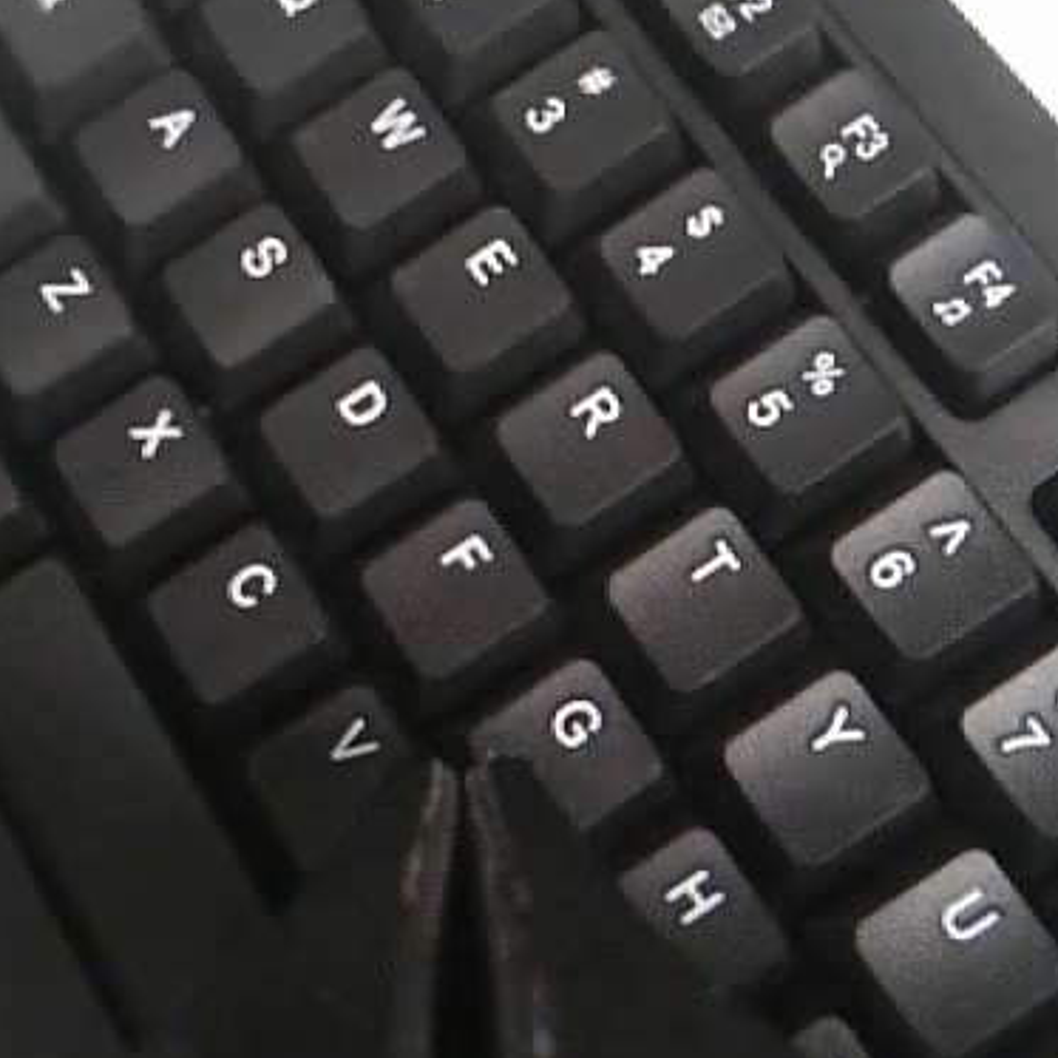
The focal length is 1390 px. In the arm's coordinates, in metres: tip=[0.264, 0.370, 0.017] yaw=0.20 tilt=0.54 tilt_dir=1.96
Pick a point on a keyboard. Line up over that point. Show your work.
Keyboard: at (211, 364)
Where the gripper would land: (466, 924)
Gap right in the picture ≈ -0.028 m
Gap up in the picture ≈ 0.055 m
Picture right, in the arm's axes = (cos(yaw), sin(yaw)) = (cos(0.20), sin(0.20)) = (0.980, 0.199)
Picture up, in the arm's axes = (-sin(yaw), cos(yaw)) = (-0.199, 0.980)
Move = gap right · picture right + gap up · picture up = -0.028 · (0.980, 0.199) + 0.055 · (-0.199, 0.980) = (-0.038, 0.048) m
Target = tip + move = (0.264, 0.370) + (-0.038, 0.048) = (0.226, 0.418) m
Length of the move = √((-0.038)² + 0.048²) = 0.061 m
Lined up to begin with (within 0.02 m)? 0.061 ≥ 0.02, so no
